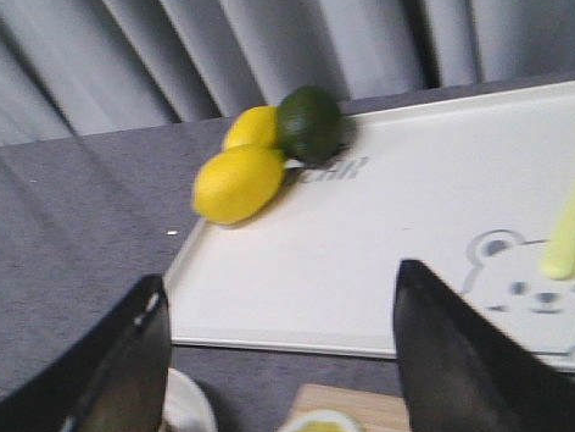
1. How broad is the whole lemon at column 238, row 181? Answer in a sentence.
The width across the whole lemon at column 238, row 181 works out to 78 mm.
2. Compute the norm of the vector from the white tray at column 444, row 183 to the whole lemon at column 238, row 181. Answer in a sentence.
The vector from the white tray at column 444, row 183 to the whole lemon at column 238, row 181 has a length of 175 mm.
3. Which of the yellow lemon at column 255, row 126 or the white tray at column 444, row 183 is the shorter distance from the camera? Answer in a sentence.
Weighing the yellow lemon at column 255, row 126 against the white tray at column 444, row 183 for camera distance, the nearer is the white tray.
